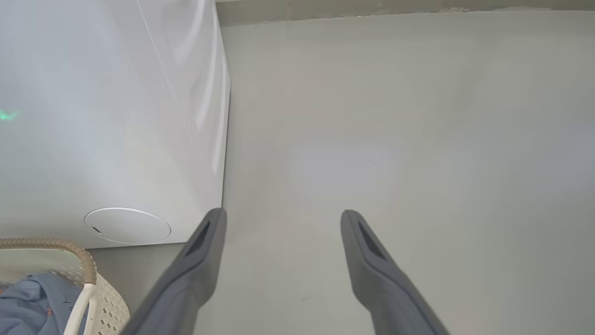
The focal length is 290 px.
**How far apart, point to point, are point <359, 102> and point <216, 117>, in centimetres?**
approximately 31.7 cm

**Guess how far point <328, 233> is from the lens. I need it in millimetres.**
approximately 440 mm

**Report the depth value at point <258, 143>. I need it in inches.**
approximately 22.0 in

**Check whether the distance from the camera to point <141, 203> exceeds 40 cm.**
no

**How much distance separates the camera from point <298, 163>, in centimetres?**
approximately 52.8 cm

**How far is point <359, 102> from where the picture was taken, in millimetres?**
approximately 635 mm

